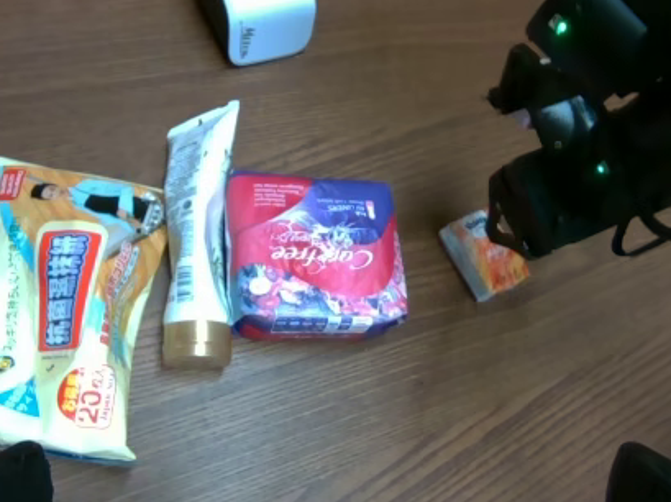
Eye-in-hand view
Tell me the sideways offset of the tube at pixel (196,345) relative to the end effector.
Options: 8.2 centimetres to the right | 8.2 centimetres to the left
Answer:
8.2 centimetres to the left
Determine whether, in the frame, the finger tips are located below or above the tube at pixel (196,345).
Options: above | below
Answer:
below
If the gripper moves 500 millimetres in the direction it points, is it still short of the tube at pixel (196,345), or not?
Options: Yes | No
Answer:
No
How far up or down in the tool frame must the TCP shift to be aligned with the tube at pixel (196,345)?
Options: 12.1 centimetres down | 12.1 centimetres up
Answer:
12.1 centimetres down
